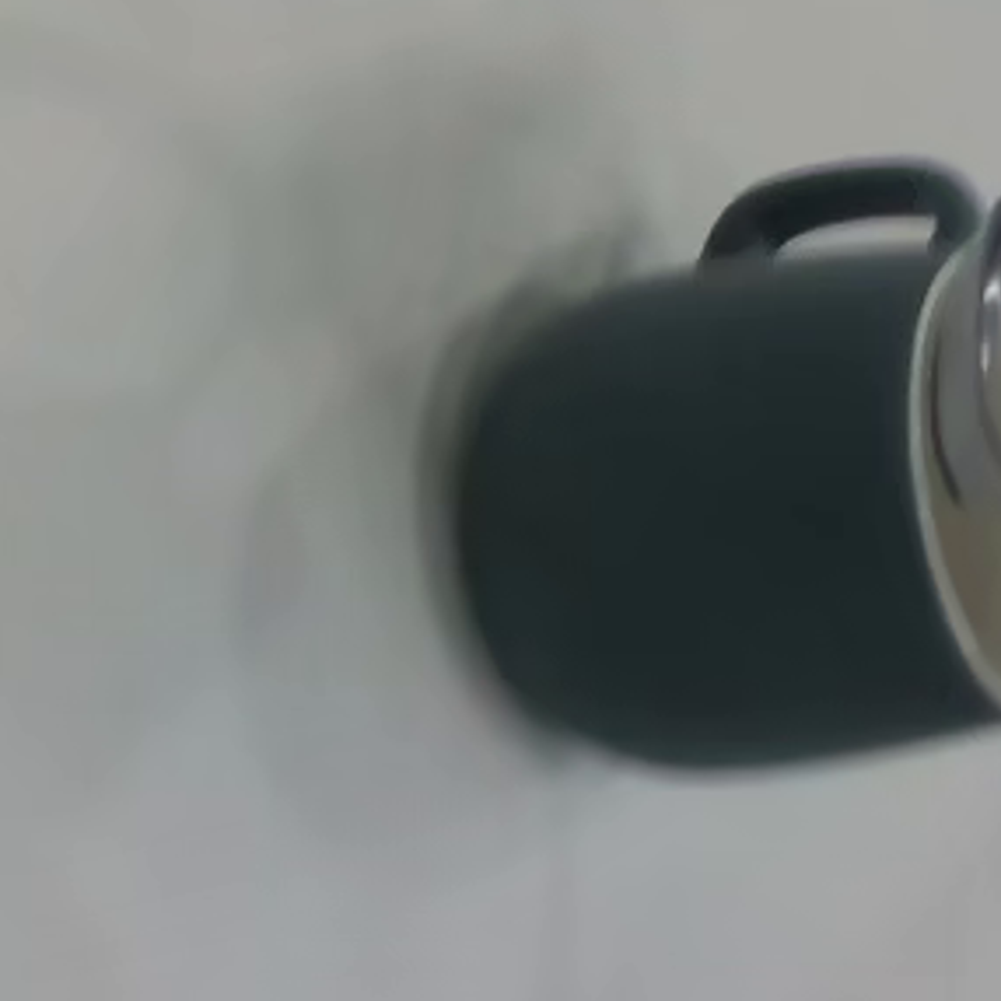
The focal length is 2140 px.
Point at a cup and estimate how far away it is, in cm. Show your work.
Location: (715, 554)
Endpoints: (690, 271), (798, 760)
Apparent size = sqrt((798 - 690)**2 + (760 - 271)**2) = 501 px
True size ~ 8.4 cm
Distance = focal length * true size / apparent size = 2140 * 8.4 / 501 = 35.9 cm
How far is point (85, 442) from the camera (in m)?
0.304
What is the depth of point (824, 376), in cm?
32.6
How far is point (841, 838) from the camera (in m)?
0.475
